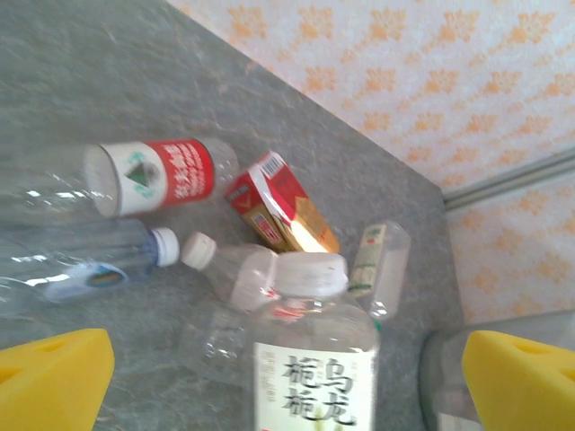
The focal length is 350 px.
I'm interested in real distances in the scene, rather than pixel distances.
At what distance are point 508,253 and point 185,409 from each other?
2.337 feet

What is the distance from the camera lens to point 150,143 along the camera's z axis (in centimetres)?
30.5

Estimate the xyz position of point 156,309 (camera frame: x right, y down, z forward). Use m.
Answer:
(-0.114, 0.084, 0.318)

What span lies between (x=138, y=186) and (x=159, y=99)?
15.4 cm

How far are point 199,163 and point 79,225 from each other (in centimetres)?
10.9

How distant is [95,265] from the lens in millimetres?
279

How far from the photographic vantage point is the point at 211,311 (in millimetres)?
297

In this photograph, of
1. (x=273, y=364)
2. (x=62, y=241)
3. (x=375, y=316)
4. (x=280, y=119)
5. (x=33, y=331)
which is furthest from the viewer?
(x=280, y=119)

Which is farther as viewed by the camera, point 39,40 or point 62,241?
point 39,40

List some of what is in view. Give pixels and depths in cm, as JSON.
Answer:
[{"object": "small white-capped bottle", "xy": [234, 274], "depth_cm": 32.6}]

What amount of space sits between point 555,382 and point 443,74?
0.572 meters

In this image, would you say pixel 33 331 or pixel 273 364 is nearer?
pixel 273 364

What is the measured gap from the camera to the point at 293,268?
0.611 ft

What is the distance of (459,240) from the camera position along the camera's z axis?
0.828m

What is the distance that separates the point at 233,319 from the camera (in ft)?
0.989

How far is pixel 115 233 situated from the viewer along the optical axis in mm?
280

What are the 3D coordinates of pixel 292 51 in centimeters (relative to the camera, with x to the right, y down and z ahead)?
(1.4, -24.0, 51.3)

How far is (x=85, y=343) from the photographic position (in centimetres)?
8.3
